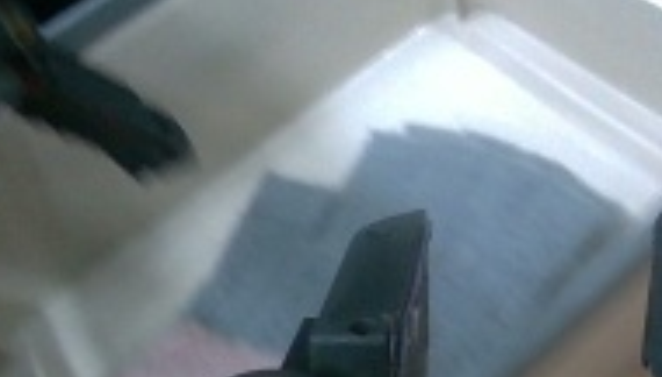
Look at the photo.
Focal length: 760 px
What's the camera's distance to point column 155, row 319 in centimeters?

Roughly 29.1 cm

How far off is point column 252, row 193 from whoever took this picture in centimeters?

Roughly 30.7 cm

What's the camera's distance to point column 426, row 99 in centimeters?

Roughly 31.4 cm

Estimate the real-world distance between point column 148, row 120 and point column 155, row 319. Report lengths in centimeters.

Roughly 11.4 cm

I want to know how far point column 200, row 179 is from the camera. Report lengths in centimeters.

Roughly 31.9 cm

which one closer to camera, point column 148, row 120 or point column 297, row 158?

Point column 148, row 120

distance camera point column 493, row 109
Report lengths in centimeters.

Roughly 30.0 cm

